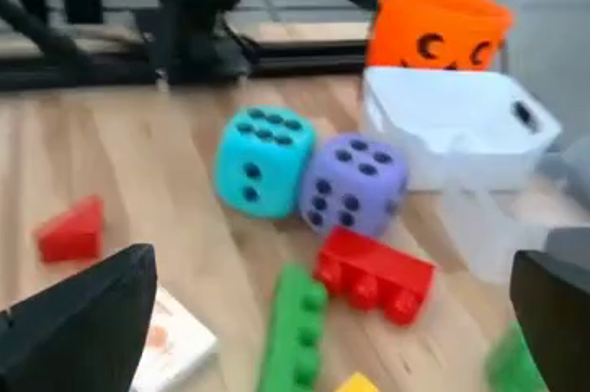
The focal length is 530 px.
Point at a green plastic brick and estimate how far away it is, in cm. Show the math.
Location: (291, 365)
Opposite edges: (267, 345), (320, 354)
Size in the image = sqrt((320 - 267)^2 + (354 - 345)^2) = 54 px
Physical size: about 3.9 cm
Distance from the camera = focal length * physical size / size in the image = 530 * 3.9 / 54 = 38.3 cm
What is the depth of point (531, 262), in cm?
10.0
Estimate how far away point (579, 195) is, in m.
0.60
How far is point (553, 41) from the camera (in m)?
3.37
